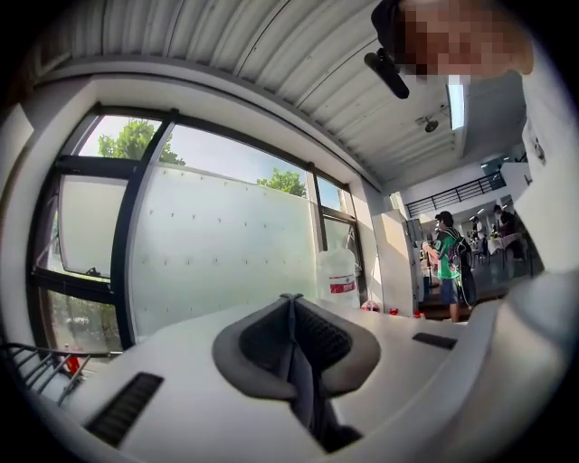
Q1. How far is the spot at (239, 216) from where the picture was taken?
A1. It's 106.6 centimeters away.

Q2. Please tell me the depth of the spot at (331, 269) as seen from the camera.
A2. I'd estimate 78.4 centimeters.

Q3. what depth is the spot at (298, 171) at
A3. Maybe 167.0 centimeters.

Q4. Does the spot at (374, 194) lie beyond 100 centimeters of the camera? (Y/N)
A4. Y.

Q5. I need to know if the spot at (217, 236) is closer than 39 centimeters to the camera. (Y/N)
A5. N.

